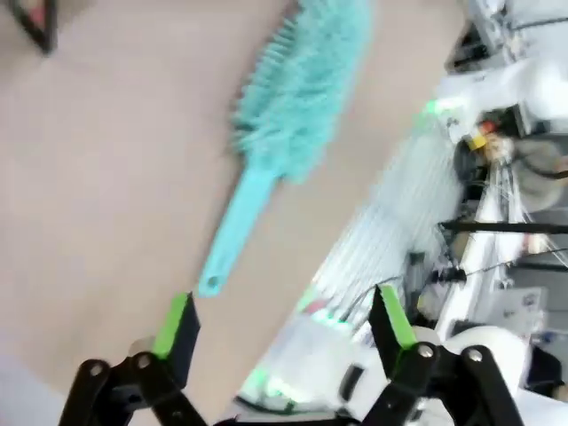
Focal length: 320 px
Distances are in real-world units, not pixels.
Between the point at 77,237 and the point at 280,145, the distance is 21.6 cm.
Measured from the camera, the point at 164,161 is 28.8 cm away.
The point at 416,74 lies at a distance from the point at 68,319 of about 65.5 cm.
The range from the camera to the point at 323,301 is 61.0 cm.
